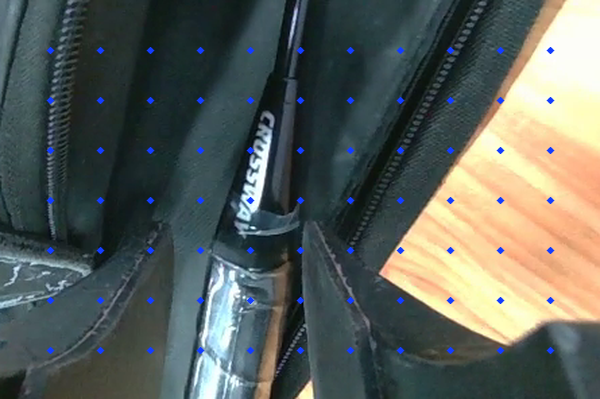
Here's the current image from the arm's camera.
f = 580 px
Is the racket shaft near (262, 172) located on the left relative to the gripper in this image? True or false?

false

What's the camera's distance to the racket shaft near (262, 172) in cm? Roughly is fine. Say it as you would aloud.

fifteen centimetres

